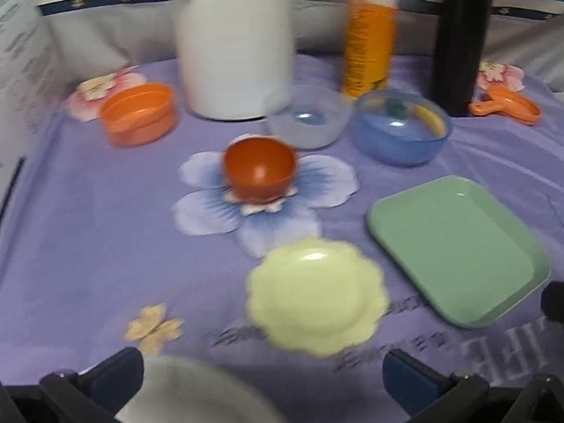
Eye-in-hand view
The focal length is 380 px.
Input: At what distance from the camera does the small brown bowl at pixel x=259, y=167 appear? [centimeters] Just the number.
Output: 33.8
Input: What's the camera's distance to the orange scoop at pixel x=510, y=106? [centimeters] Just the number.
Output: 43.9
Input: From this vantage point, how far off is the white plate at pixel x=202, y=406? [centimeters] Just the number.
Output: 20.6
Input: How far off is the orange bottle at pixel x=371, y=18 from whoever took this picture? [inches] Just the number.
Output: 12.8
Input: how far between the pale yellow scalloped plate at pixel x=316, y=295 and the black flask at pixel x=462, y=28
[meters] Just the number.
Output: 0.372
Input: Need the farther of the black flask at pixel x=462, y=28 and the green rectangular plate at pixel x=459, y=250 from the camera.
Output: black flask
